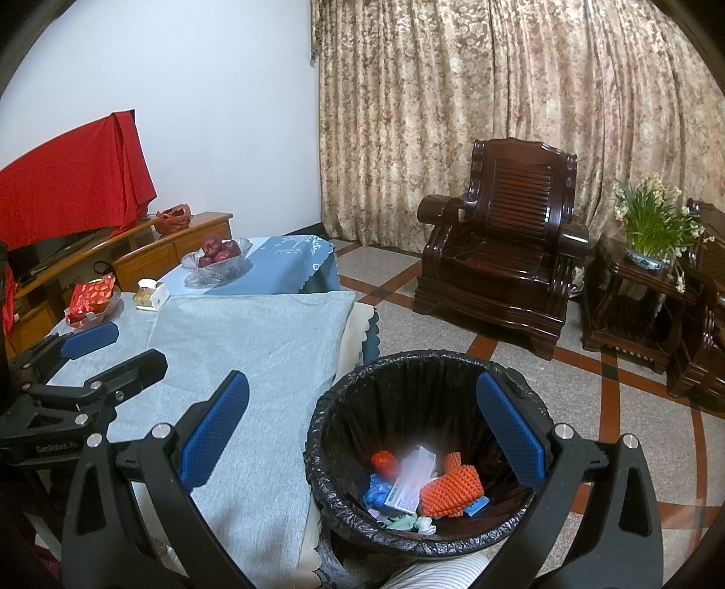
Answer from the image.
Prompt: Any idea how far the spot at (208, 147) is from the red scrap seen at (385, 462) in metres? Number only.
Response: 2.18

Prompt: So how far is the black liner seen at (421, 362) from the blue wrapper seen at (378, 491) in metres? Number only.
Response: 0.26

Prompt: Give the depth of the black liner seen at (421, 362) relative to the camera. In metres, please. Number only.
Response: 0.45

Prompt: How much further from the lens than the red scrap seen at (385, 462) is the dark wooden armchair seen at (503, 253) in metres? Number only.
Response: 0.87

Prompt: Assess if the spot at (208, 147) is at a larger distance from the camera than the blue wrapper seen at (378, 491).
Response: Yes.

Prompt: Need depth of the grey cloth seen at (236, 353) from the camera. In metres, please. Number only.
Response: 0.52

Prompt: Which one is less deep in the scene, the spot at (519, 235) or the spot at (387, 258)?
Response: spot at (519, 235)

